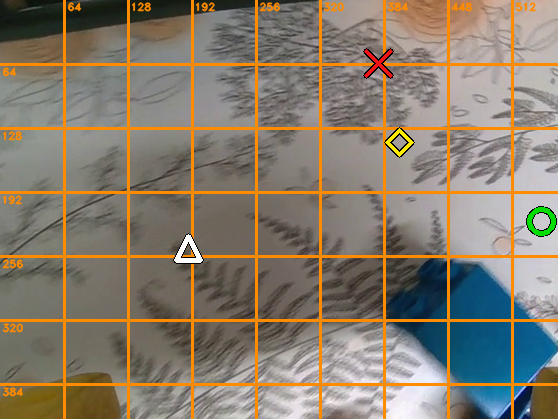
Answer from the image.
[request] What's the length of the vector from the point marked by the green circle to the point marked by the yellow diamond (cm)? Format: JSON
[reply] {"value_cm": 6.5}
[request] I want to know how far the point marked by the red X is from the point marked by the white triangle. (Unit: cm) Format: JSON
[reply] {"value_cm": 9.9}
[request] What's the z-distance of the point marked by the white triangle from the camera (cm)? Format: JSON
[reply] {"value_cm": 16.0}
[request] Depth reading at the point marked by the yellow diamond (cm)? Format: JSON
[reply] {"value_cm": 16.6}
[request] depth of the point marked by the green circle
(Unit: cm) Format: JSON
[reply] {"value_cm": 16.5}
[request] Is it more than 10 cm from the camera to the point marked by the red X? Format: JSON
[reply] {"value": true}
